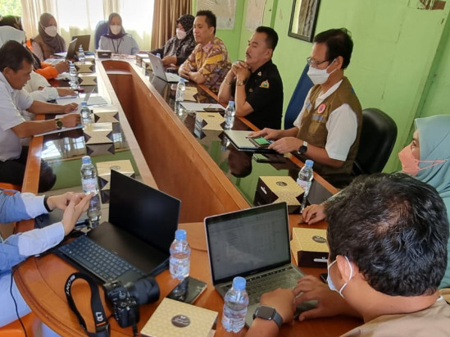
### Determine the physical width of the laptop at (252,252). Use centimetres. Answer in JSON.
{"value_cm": 30.3}

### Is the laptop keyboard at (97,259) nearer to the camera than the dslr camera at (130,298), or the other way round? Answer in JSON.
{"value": "dslr camera"}

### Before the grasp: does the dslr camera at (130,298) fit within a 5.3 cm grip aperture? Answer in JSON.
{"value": false}

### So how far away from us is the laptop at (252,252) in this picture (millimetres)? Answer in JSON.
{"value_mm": 1171}

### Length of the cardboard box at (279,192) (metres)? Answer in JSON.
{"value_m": 0.169}

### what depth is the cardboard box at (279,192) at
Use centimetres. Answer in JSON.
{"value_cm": 150.9}

